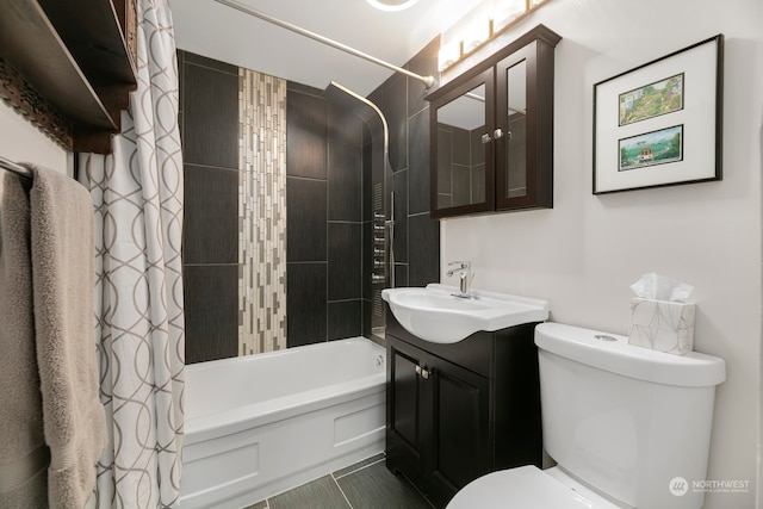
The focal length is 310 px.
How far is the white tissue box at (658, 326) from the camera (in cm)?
85.0
